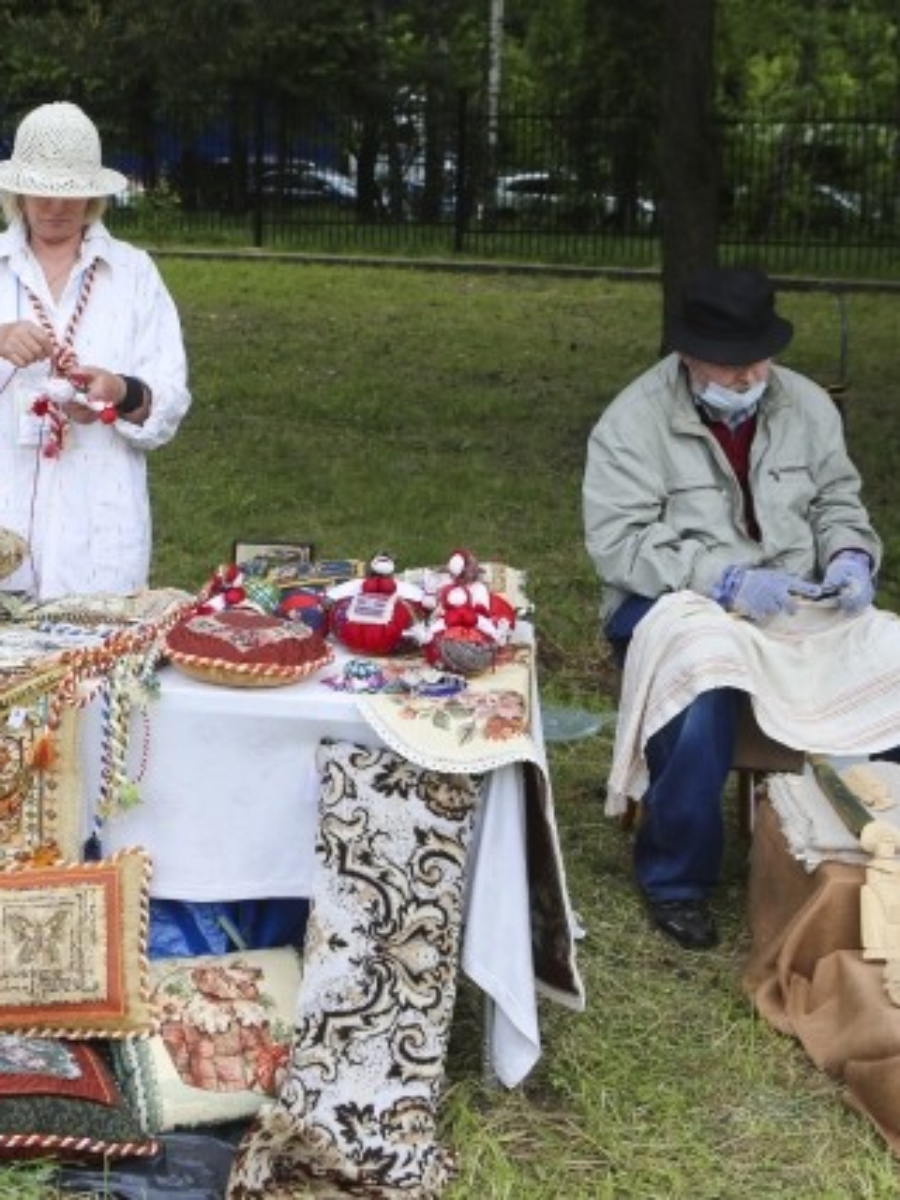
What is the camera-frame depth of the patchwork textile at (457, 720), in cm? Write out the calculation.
Opposite edges: (360, 715), (538, 694)
Actual size across the line of sight ~ 31.5 cm
Apparent size = sqrt((538 - 360)**2 + (715 - 694)**2) = 179 px
Focal length ~ 2070 px
Distance = focal length * actual size / apparent size = 2070 * 31.5 / 179 = 364.3 cm
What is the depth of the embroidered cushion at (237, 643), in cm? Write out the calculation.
Opposite edges: (164, 649), (333, 649)
Actual size across the line of sight ~ 30.8 cm
Apparent size = 333 - 164 = 169 px
Distance = focal length * actual size / apparent size = 2070 * 30.8 / 169 = 377.3 cm
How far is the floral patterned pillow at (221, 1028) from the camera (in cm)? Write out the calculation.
Opposite edges: (221, 956), (221, 1123)
Actual size across the line of sight ~ 30.2 cm
Apparent size = 1123 - 956 = 167 px
Distance = focal length * actual size / apparent size = 2070 * 30.2 / 167 = 374.3 cm
